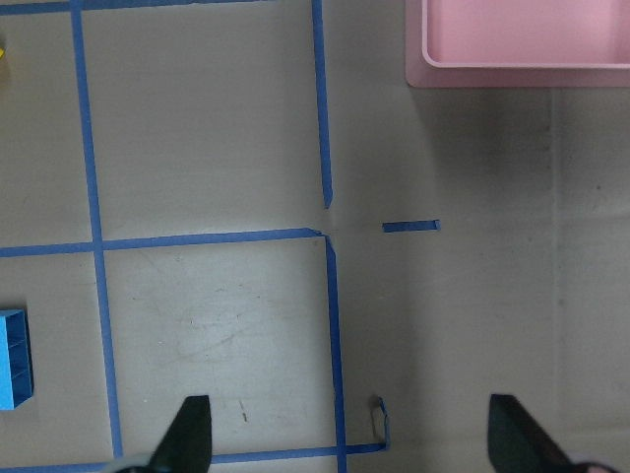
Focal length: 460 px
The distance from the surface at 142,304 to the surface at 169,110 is 8.0 inches.
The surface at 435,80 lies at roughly 16.4 inches from the camera.
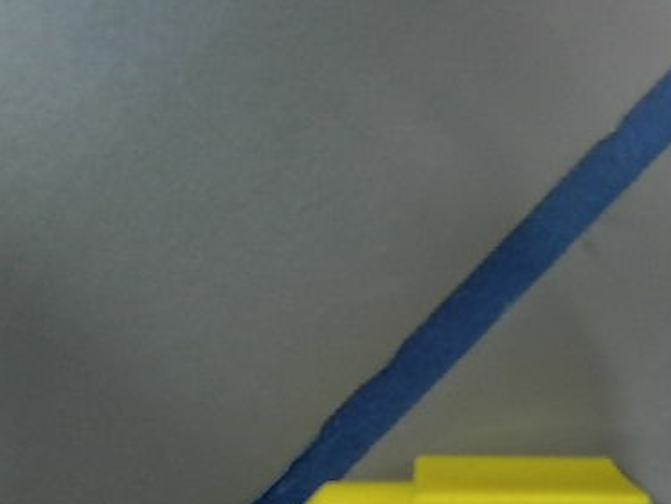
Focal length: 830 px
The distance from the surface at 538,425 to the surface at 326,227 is 2.2 inches.
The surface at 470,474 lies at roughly 5.7 inches from the camera.
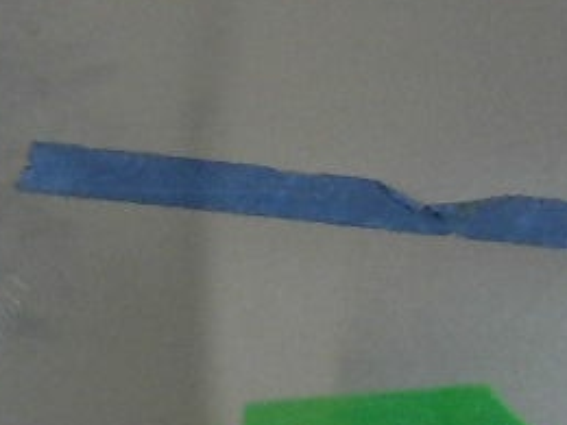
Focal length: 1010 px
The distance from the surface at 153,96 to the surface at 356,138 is 1.6 inches.
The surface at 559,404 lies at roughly 8.6 inches from the camera.
